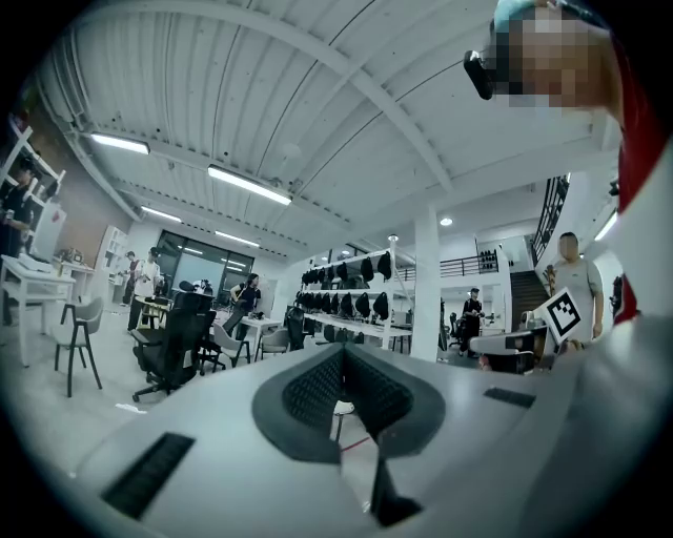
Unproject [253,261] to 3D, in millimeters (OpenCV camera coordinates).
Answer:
(-2932, -171, 4969)

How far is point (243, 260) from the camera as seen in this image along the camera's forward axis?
4.84m

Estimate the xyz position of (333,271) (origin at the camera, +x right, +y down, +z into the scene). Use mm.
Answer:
(-99, 80, 2308)

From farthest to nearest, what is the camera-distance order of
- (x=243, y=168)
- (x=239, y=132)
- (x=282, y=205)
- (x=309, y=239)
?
1. (x=309, y=239)
2. (x=282, y=205)
3. (x=243, y=168)
4. (x=239, y=132)

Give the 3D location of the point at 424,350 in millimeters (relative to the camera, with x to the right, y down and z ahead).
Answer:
(888, 899, 1457)

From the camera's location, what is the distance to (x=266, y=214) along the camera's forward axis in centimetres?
320.6

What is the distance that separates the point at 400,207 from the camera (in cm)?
228.5

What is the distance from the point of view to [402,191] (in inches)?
83.56

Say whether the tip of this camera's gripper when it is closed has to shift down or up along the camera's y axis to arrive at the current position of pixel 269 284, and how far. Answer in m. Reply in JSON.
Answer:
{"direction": "down", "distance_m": 0.574}

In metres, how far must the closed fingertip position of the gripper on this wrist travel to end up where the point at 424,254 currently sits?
1.98

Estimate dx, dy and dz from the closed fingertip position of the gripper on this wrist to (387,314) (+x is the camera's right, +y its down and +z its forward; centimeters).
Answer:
(42.0, 39.2, 127.4)

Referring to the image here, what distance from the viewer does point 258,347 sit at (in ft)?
7.22

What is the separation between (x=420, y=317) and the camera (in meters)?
1.61

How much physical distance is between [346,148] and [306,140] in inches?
18.51

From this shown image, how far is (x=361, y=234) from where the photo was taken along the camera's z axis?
2945 mm

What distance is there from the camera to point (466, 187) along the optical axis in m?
1.52

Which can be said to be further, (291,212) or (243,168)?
(291,212)

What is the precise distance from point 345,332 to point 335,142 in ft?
7.15

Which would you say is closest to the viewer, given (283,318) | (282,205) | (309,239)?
(282,205)

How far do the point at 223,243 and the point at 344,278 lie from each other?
4617 millimetres

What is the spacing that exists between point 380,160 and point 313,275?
6.681 ft

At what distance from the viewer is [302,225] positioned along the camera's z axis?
352.0cm

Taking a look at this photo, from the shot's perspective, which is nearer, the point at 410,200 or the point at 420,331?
the point at 420,331

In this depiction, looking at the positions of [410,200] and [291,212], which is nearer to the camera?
[410,200]

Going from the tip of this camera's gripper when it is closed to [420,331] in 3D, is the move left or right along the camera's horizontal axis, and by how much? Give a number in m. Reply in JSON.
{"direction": "right", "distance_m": 0.861}

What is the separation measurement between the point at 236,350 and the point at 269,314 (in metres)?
3.81

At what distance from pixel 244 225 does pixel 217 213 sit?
0.75m
